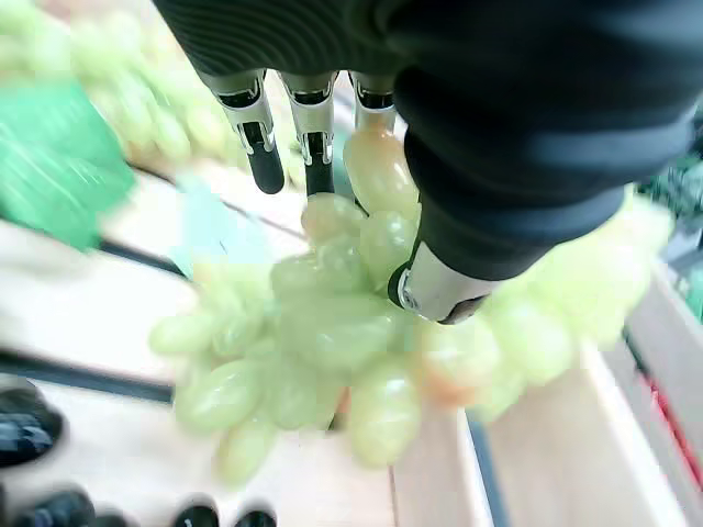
Query: Please tell me the depth of the point at (x=347, y=257) as seen from the camera.
Result: 138 mm
Query: Is the point at (x=615, y=449) nearer the camera than the point at (x=558, y=205) is? (yes/no)
Result: No
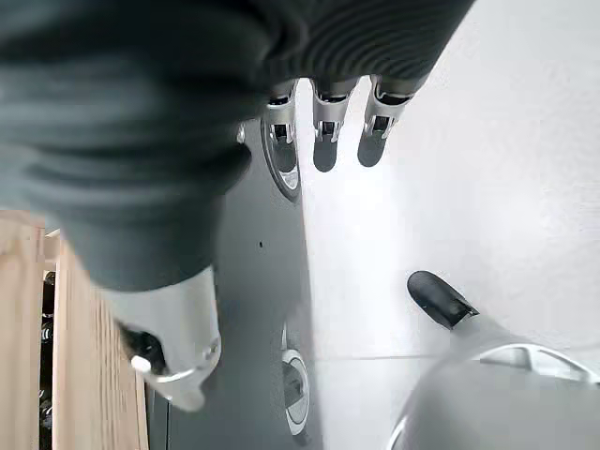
Query: Please tell me the depth of the point at (x=67, y=142) as seen from the camera.
Result: 46 mm
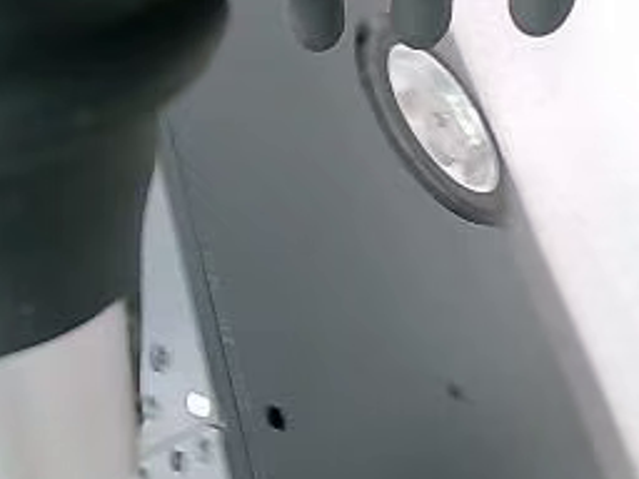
Query: Please tell me the depth of the point at (x=627, y=168) as seen from the camera.
Result: 648 mm
